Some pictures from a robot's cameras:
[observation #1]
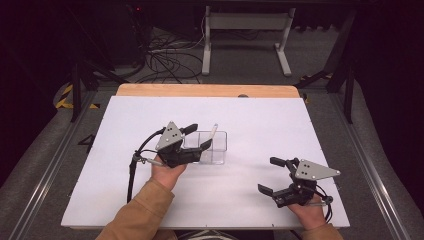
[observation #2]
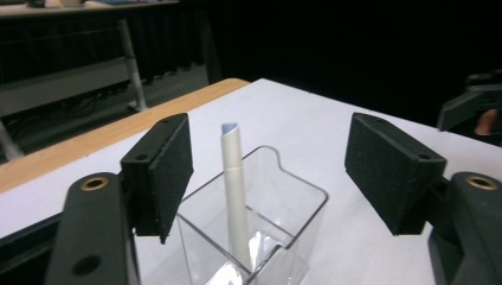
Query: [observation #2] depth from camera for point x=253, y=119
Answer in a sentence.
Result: Point x=253, y=119 sits about 0.44 m away.
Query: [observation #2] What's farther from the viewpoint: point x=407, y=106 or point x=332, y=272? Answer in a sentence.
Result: Point x=407, y=106 is more distant.
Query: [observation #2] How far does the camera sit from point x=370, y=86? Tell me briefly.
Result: Somewhere near 0.73 m.
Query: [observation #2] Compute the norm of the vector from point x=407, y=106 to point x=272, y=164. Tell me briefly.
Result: approx 0.62 m
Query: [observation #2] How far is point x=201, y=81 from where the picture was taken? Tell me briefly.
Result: Close to 2.23 m.
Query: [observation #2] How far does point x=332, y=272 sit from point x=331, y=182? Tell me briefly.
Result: About 0.12 m apart.
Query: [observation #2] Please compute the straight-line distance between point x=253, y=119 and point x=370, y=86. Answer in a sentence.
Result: It's about 0.46 m.
